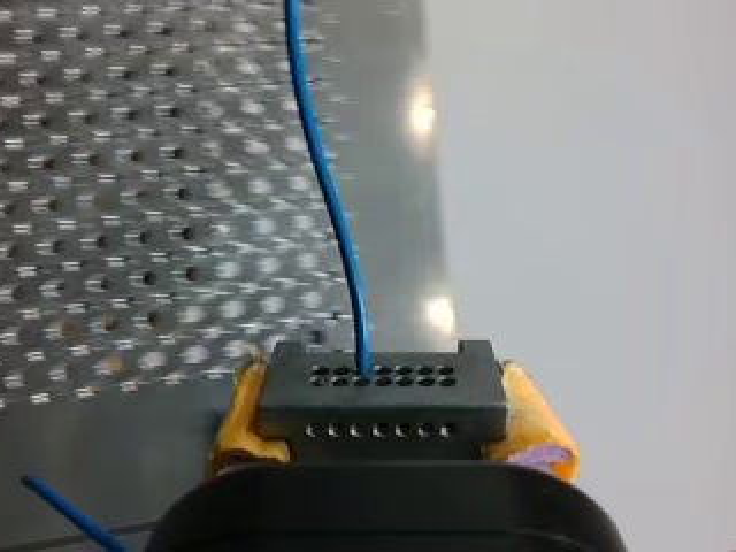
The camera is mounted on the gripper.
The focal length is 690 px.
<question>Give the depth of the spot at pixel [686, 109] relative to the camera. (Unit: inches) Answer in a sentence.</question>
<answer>The spot at pixel [686, 109] appears at a camera distance of 15.6 inches.</answer>
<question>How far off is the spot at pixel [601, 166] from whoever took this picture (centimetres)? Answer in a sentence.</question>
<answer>Seen from the camera, the spot at pixel [601, 166] lies at a depth of 38.7 centimetres.</answer>
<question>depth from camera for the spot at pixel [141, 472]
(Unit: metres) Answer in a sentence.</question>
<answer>The z-distance from the camera to the spot at pixel [141, 472] is 0.333 metres.</answer>
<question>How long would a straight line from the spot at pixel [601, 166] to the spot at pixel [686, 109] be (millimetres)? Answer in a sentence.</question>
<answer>Measured point to point, the spot at pixel [601, 166] and the spot at pixel [686, 109] are 61 millimetres apart.</answer>
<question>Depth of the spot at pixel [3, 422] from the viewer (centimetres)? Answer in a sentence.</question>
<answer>The distance from the camera to the spot at pixel [3, 422] is 32.4 centimetres.</answer>
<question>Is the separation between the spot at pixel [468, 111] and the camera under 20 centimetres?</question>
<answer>no</answer>
